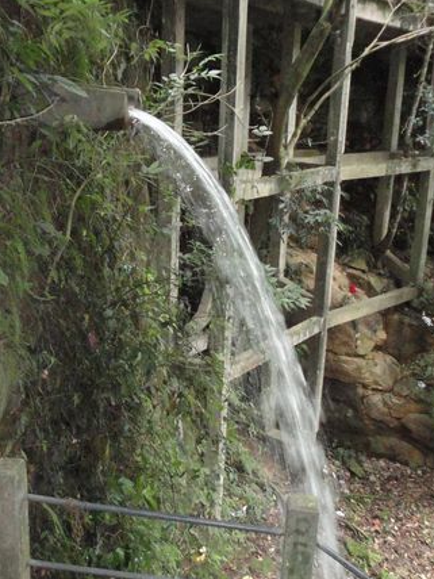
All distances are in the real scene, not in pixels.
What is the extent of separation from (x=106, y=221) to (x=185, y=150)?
668 mm

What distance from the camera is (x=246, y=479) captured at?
5677mm

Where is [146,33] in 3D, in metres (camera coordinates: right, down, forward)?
(-0.47, -1.72, 4.24)

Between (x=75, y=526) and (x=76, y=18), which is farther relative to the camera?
(x=75, y=526)

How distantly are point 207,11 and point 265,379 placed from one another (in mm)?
3496

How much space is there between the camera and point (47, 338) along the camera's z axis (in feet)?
8.57

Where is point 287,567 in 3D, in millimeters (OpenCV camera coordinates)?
(260, 1026, 2306)

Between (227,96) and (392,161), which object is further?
(392,161)

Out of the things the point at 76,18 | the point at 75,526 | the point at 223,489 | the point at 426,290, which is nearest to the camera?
the point at 76,18

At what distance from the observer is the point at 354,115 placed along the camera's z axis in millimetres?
8139

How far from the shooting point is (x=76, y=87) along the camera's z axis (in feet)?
7.20

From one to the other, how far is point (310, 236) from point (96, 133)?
14.5 ft

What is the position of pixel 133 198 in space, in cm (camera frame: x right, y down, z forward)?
(-45, -49, 339)

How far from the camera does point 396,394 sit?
24.8ft

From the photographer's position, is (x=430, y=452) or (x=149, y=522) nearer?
(x=149, y=522)

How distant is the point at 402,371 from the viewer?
764 cm

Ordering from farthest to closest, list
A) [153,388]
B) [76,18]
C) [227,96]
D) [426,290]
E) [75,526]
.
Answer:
[426,290]
[227,96]
[153,388]
[75,526]
[76,18]

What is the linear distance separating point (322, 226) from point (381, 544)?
335 cm

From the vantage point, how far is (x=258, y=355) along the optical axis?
5172 mm

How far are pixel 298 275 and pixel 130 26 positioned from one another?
3946mm

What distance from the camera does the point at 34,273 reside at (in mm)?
2382

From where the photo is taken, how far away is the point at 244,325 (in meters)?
4.94

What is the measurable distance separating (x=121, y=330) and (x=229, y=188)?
1697 mm
